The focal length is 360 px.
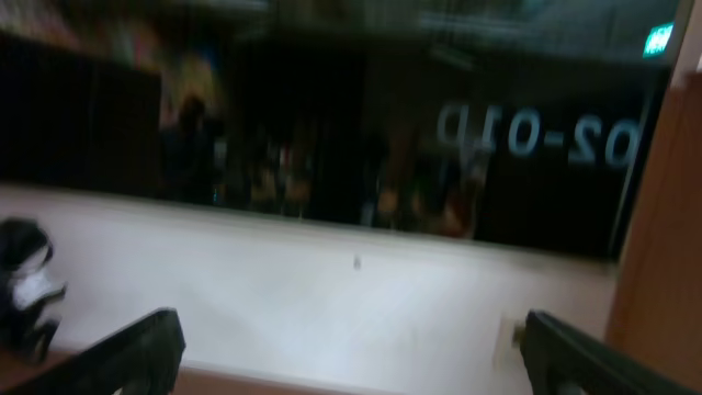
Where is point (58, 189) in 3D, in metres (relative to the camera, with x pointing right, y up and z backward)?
(-0.685, 0.016, -0.834)

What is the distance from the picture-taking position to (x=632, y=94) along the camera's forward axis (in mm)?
702

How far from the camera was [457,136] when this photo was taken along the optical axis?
2.447 feet

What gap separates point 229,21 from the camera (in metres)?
0.744

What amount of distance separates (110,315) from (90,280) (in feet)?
0.323

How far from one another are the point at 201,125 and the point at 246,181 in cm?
15.8

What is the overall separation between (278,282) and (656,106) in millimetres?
868

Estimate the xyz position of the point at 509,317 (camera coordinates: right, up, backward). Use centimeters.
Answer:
(35.6, -26.8, -78.0)

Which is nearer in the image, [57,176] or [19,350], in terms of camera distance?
[19,350]

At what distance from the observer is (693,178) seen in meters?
0.628

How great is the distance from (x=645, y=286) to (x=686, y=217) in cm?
15.1

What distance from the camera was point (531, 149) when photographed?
2.418ft

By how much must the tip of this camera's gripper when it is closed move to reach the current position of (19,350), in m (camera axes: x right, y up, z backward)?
(-0.490, -0.195, -0.432)

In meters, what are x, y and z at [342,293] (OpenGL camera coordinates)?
(-0.012, -0.221, -0.808)

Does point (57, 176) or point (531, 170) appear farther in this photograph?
point (57, 176)

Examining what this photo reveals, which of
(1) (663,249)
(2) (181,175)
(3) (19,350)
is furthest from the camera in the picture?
(2) (181,175)

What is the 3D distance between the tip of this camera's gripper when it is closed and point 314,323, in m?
0.783

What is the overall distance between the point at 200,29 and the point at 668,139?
0.966 metres

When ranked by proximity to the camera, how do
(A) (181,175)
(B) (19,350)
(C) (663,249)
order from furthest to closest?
(A) (181,175) > (C) (663,249) > (B) (19,350)

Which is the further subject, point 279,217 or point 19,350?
point 279,217

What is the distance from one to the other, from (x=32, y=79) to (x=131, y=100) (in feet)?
0.773

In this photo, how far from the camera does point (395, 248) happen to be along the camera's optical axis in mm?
780

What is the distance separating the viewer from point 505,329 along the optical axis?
0.786m

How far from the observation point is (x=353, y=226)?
0.791 metres

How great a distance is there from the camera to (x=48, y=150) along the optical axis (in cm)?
82.8

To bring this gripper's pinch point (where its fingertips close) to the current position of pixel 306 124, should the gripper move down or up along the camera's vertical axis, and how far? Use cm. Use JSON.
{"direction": "up", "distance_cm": 18.9}

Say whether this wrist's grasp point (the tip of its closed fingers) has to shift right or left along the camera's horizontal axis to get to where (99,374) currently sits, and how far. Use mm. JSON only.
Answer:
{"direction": "left", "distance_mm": 46}
